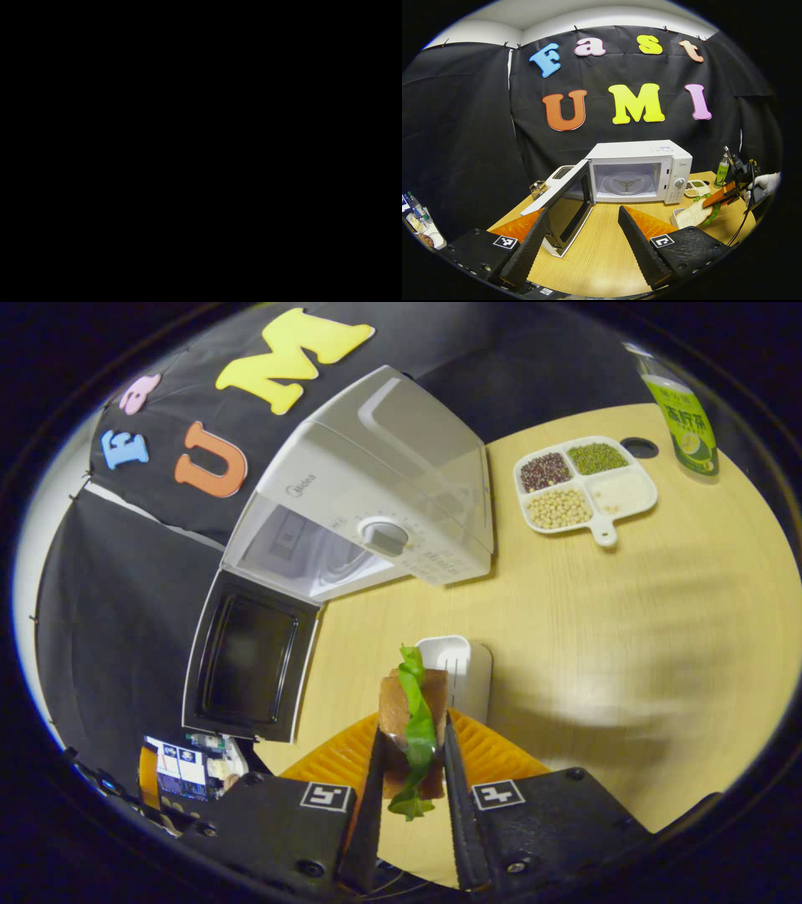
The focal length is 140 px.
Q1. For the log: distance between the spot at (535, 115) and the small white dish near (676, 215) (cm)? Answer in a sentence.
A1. In the real scene, the spot at (535, 115) and the small white dish near (676, 215) are separated by 96.4 centimeters, point to point.

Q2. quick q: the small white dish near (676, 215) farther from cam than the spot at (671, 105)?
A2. nope

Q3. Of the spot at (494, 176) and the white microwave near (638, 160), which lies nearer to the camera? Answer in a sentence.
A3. Looking at the spot at (494, 176) and the white microwave near (638, 160), the camera sits closer to the white microwave near (638, 160).

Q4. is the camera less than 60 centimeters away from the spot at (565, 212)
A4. yep

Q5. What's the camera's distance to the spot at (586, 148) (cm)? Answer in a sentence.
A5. The spot at (586, 148) is at a depth of 83.1 centimeters.

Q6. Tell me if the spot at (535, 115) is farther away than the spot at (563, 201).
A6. yep

